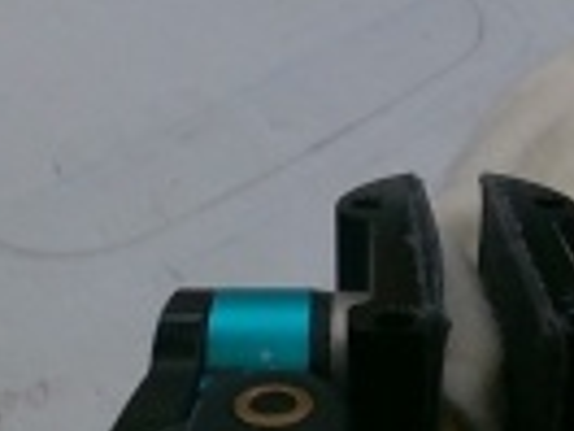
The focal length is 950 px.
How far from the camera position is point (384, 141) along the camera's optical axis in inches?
8.43

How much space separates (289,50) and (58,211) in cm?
7.5

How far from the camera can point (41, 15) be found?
24.6cm

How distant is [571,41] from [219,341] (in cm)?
18.9

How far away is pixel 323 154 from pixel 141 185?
0.132 ft

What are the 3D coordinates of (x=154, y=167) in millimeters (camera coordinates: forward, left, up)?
(206, 28, 10)

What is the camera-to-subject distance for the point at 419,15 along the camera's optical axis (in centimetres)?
25.0

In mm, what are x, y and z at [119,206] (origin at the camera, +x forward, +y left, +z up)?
(198, 34, 2)

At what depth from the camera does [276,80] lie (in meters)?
0.229

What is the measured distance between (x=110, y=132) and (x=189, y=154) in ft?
0.063

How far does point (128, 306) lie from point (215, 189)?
0.116ft

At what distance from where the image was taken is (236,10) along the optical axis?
0.249 m

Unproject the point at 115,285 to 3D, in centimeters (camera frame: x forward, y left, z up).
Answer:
(18.3, 3.2, -1.3)

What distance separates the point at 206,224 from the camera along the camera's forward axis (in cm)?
19.5

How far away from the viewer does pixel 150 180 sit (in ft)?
0.667

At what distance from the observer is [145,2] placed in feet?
0.821

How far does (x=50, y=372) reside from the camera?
0.170 m
